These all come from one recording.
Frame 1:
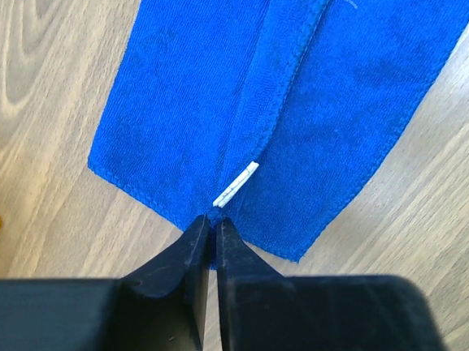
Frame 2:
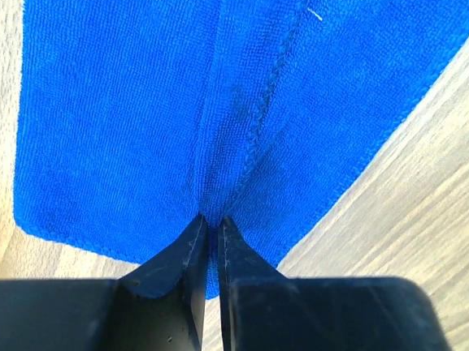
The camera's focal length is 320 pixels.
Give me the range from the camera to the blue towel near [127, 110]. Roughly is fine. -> 13 centimetres
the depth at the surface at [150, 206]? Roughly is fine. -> 15 centimetres
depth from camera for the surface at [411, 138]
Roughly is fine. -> 12 centimetres
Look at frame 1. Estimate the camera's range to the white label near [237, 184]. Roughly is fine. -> 16 centimetres
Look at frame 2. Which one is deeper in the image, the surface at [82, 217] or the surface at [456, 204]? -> The surface at [82, 217]
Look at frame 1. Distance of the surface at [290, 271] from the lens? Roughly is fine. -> 18 centimetres
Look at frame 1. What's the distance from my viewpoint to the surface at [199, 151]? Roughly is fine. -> 18 centimetres
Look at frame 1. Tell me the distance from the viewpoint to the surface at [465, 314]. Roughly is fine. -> 17 centimetres
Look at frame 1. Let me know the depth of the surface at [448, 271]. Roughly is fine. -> 17 centimetres
